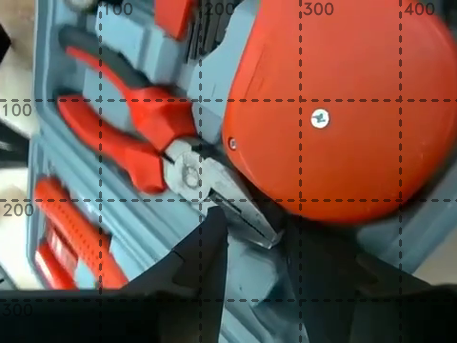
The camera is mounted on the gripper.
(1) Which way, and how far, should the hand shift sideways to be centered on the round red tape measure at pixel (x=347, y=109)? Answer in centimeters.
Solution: It comes to 1.6 cm to the right.
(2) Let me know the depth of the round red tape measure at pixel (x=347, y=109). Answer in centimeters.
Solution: About 7.2 cm.
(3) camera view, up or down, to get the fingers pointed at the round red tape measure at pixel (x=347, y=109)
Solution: Shift up, then it points at the round red tape measure at pixel (x=347, y=109).
